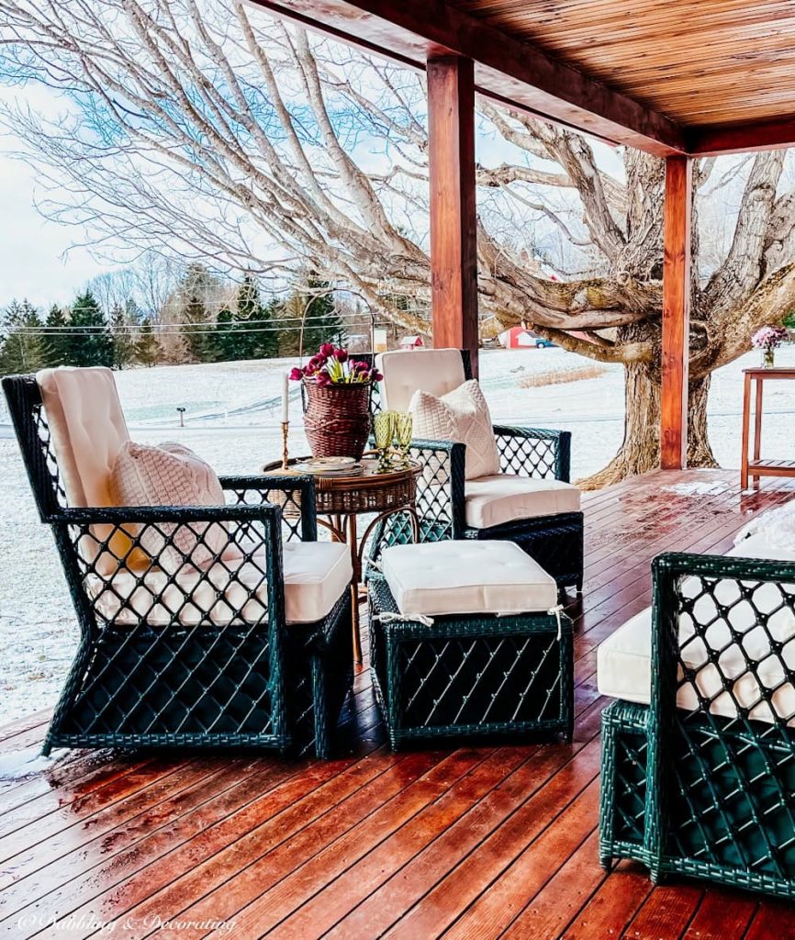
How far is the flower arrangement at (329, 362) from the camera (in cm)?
323.6
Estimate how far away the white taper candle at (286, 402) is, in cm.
310.0
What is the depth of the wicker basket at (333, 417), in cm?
326.6
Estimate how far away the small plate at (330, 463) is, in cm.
321.5
